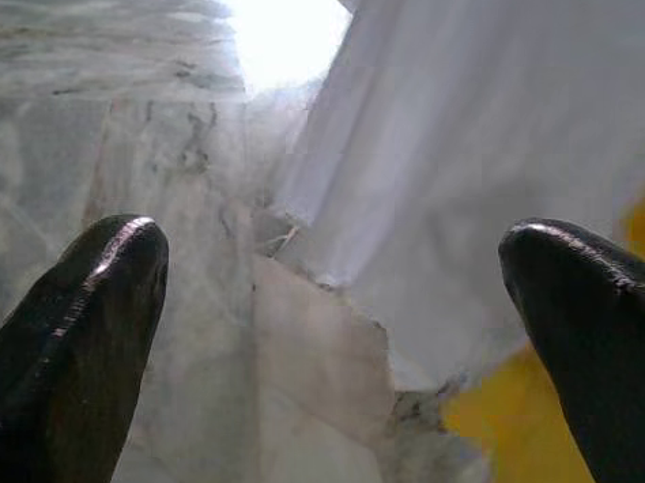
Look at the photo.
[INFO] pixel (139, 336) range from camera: 0.087 metres.
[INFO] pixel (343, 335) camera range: 0.948 metres.
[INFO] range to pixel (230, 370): 0.873 metres.
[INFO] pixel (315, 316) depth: 0.959 metres.
